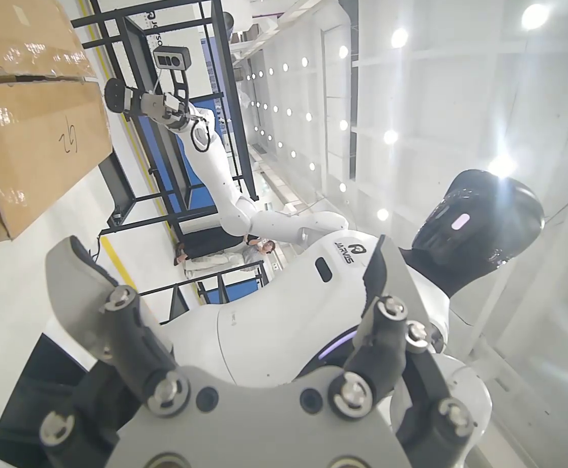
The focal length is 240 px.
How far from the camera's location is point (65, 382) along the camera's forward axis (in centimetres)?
63.4

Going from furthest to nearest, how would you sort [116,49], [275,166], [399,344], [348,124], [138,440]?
1. [275,166]
2. [348,124]
3. [116,49]
4. [399,344]
5. [138,440]

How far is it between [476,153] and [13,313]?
5366 mm

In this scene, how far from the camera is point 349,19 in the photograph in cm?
468.2

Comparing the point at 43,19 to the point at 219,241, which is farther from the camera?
the point at 219,241

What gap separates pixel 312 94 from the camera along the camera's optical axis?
19.989 ft

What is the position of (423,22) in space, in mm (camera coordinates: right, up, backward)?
(2264, 3411, -3799)

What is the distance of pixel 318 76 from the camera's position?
5.71 metres

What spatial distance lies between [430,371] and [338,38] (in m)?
6.57

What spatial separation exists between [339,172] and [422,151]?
6.964 ft

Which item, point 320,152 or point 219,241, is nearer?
point 219,241

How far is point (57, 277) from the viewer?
0.232ft

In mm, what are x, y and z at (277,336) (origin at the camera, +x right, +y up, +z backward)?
(-12, -201, -483)

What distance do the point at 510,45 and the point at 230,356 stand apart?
498.4 cm

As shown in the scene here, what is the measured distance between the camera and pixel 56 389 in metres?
0.59

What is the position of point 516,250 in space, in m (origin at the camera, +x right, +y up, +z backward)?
(0.451, -0.033, -0.486)

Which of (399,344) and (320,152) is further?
(320,152)

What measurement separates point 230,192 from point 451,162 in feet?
16.09

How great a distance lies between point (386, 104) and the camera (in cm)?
485.7

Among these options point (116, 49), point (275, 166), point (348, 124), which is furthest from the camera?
point (275, 166)

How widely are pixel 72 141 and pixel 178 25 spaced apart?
1.08 m

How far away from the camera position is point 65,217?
0.47 m

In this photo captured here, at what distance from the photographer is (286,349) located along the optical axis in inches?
18.39
